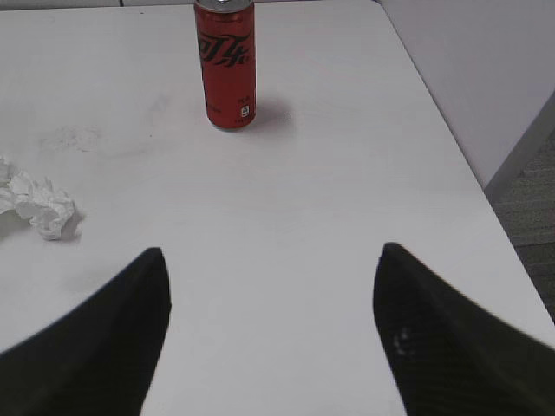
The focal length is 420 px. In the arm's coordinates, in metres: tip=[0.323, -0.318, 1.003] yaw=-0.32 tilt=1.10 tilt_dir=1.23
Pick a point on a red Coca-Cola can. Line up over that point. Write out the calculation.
Red Coca-Cola can: pixel (225, 62)
Going straight down, the gripper lands: below the image
Offset right in the image ≈ -0.035 m
Offset up in the image ≈ 0.297 m
Image right, in the arm's axes = (cos(yaw), sin(yaw)) = (cos(-0.32), sin(-0.32)) = (0.949, -0.315)
Image up, in the arm's axes = (-sin(yaw), cos(yaw)) = (0.315, 0.949)
Move = offset right · image right + offset up · image up = -0.035 · (0.949, -0.315) + 0.297 · (0.315, 0.949) = (0.060, 0.293) m
Target = tip + move = (0.323, -0.318) + (0.060, 0.293) = (0.383, -0.025) m
Length of the move = √(0.060² + 0.293²) = 0.299 m
Already lined up (within 0.02 m)? 0.299 ≥ 0.02, so no
